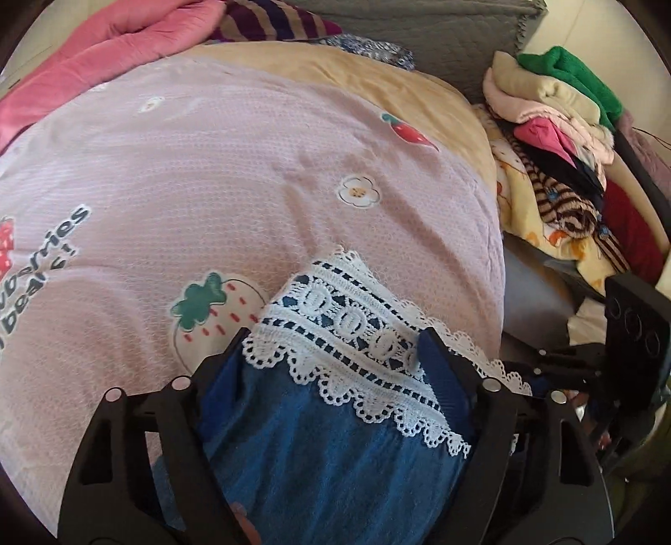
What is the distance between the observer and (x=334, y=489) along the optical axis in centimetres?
7.3

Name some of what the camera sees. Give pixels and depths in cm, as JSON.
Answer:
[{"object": "pants", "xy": [327, 452], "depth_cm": 8.5}]

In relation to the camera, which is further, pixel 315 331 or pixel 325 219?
pixel 325 219

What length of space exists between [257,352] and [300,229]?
0.284ft

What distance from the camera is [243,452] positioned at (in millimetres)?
75

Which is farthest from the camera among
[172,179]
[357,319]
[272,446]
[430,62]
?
[430,62]

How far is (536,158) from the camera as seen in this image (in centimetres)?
42.1

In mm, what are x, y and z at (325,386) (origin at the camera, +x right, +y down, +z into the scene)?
(-4, 47, 95)

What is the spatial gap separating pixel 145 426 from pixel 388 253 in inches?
6.19

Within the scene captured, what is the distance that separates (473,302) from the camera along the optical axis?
16.6cm

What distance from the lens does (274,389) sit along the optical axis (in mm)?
87

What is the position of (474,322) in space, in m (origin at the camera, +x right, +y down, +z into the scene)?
(0.098, 0.038, 0.159)

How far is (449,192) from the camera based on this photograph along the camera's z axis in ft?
0.699

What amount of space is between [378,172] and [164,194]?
0.550 ft

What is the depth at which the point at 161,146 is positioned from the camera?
6.64 inches

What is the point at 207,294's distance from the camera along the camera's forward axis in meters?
0.124

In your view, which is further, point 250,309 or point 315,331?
point 250,309

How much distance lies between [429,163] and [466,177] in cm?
5.5
